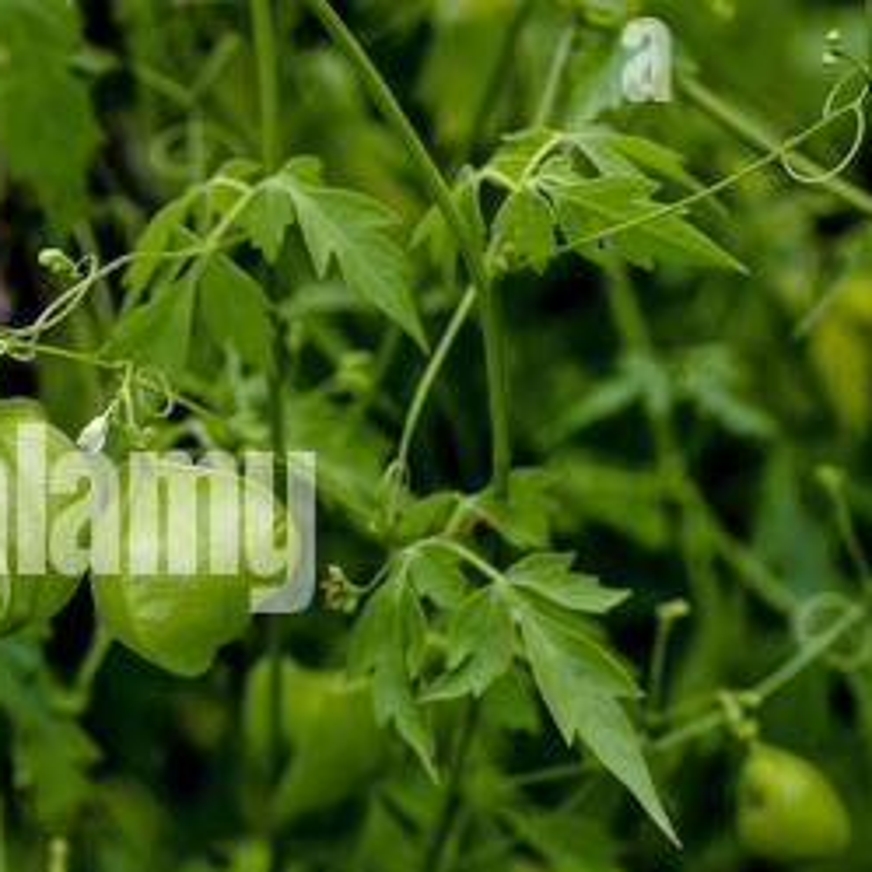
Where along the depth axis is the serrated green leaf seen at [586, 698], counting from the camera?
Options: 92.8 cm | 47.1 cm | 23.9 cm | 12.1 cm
47.1 cm

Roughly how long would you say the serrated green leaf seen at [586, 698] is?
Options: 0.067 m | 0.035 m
0.035 m

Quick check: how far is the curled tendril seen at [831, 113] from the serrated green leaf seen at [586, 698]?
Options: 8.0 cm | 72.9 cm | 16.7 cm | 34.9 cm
8.0 cm

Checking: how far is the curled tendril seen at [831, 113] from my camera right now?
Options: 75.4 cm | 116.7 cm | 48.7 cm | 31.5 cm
48.7 cm

